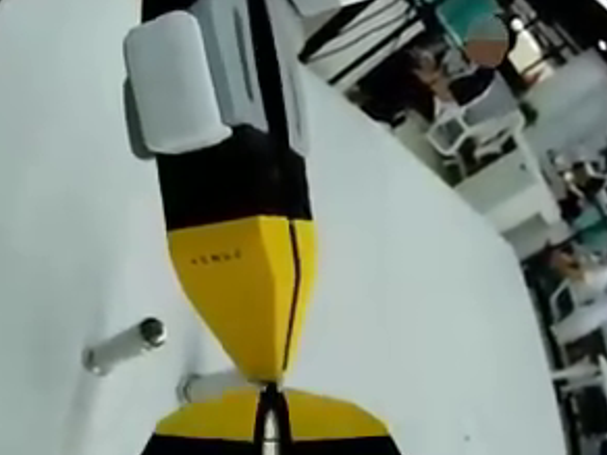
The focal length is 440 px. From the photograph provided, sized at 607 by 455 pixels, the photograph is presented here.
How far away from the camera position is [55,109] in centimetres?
25.3

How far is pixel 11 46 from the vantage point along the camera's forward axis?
0.241m

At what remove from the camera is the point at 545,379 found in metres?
0.854

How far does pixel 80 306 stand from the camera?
213mm

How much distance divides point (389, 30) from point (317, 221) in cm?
181.0

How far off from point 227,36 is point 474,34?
189.9 cm

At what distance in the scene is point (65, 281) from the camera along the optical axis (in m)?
0.213

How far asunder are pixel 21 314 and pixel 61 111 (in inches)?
5.67

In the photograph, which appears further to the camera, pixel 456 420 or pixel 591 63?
pixel 591 63

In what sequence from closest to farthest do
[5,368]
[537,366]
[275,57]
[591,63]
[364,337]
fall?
[275,57], [5,368], [364,337], [537,366], [591,63]

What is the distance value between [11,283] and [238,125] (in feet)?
0.549

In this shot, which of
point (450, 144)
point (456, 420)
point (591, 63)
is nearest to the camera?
point (456, 420)

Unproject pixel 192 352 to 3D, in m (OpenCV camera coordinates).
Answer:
(-0.066, 0.077, 0.255)

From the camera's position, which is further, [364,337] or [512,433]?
[512,433]

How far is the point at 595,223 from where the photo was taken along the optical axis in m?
3.304

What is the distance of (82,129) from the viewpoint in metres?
0.264

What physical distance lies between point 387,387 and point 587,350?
15.742 ft

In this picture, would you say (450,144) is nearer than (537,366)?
No

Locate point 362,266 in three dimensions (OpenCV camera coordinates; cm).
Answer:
(6.1, 4.1, 45.3)

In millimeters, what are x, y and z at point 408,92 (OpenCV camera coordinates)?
(586, -724, 2291)

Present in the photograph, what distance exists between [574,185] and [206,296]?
4748 millimetres

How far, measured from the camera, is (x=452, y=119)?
235.7 cm

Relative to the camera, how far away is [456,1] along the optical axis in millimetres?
1588
